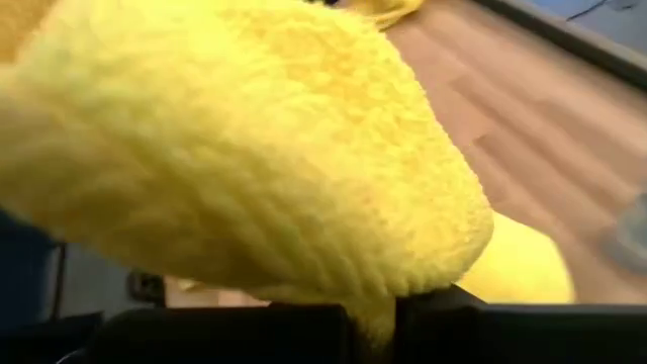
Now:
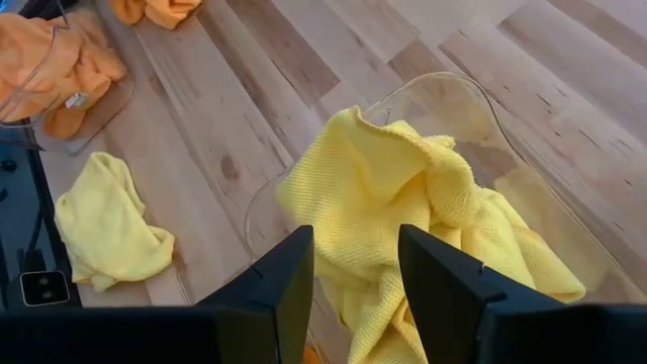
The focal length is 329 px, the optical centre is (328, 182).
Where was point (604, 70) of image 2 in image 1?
[535, 174]
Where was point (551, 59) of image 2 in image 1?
[503, 164]
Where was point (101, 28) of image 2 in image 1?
hidden
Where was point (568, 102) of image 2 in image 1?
[512, 192]
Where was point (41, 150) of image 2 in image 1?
hidden
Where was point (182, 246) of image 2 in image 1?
hidden
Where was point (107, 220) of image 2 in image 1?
hidden
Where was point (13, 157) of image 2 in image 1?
hidden
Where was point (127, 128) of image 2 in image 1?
hidden
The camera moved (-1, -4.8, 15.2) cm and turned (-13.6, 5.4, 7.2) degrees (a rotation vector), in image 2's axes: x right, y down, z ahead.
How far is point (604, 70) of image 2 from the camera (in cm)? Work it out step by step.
In image 1: (535, 174)
Lens distortion: small
Corrected for the turn = (535, 174) rotated by (13.6, -5.4, -7.2) degrees = (494, 72)
Parallax in x = 494 - 604 = -110 px
Pixels from centre = 494 - 328 = 166 px
Depth = (focal length * move right - pixels from centre * move ahead) / parallax = (329 * (-1) - 166 * 15.2) / (-110) = (-329 - 2523.2) / (-110) = -2852.2 / (-110) = 25.9 cm
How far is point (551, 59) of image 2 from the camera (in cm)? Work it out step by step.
In image 1: (503, 164)
Lens distortion: small
Corrected for the turn = (503, 164) rotated by (13.6, -5.4, -7.2) degrees = (464, 65)
Parallax in x = 464 - 551 = -87 px
Pixels from centre = 464 - 328 = 136 px
Depth = (focal length * move right - pixels from centre * move ahead) / parallax = (329 * (-1) - 136 * 15.2) / (-87) = (-329 - 2067.2) / (-87) = -2396.2 / (-87) = 27.5 cm
